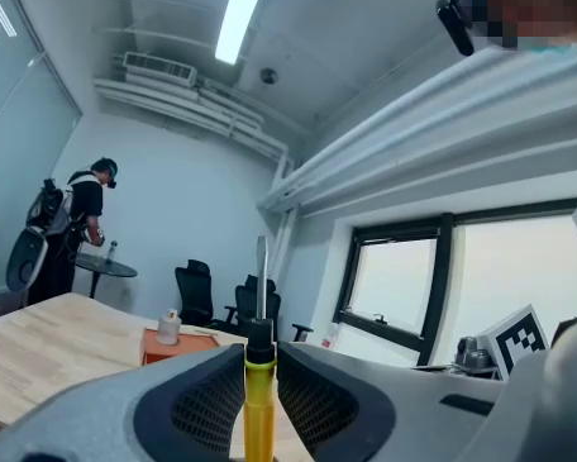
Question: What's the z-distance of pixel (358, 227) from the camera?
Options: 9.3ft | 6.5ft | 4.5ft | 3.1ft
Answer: 6.5ft

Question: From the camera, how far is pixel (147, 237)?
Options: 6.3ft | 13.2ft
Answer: 6.3ft

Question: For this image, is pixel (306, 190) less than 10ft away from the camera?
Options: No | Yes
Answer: Yes

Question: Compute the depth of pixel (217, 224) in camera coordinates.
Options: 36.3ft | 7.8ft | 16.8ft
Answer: 7.8ft

